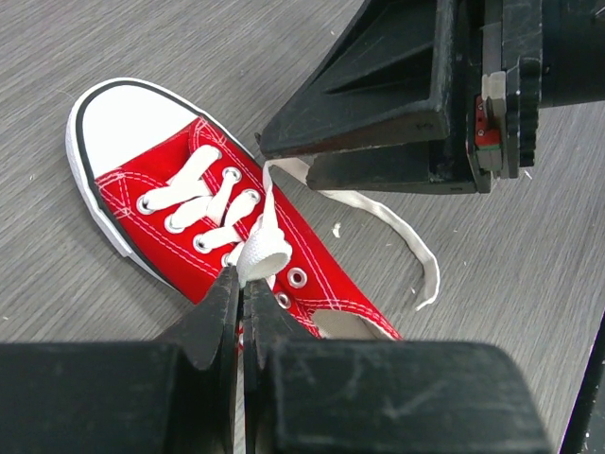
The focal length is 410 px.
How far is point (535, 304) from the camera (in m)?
0.284
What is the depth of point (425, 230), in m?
0.283
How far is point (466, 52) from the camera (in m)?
0.152
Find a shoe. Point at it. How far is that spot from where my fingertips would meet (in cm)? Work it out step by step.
Where the fingertips would meet: pixel (237, 278), depth ≈ 14.9 cm
Shoe: pixel (192, 215), depth ≈ 19.4 cm
Ahead = object depth − fingertip depth = 19.4 − 14.9 = 4.5 cm
Right of the fingertips ≈ -2.2 cm
Down from the fingertips ≈ -2.4 cm
Straight-line distance = √(ahead² + right² + down²) = √(4.5² + (-2.2)² + (-2.4)²) = 5.6 cm
